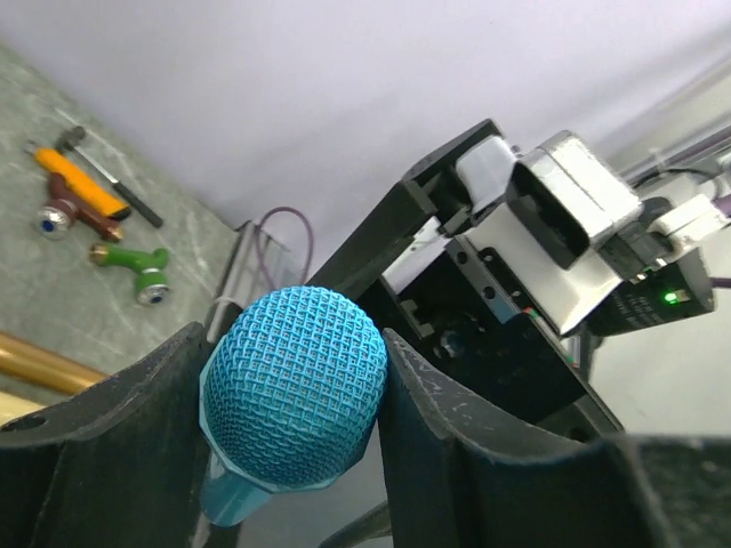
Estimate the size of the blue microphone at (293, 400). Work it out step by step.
Physical size ≈ 4.9 cm
Opposite edges: (293, 287), (293, 490)
Size in the image = 490 - 287 = 203 px
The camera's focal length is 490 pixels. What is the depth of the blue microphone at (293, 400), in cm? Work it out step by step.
Distance from the camera = focal length × physical size / size in the image = 490 × 4.9 / 203 = 11.8 cm
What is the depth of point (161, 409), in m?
0.10
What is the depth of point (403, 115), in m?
0.69
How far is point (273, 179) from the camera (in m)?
0.78
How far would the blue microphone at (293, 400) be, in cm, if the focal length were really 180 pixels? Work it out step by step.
Distance from the camera = focal length × physical size / size in the image = 180 × 4.9 / 203 = 4.3 cm
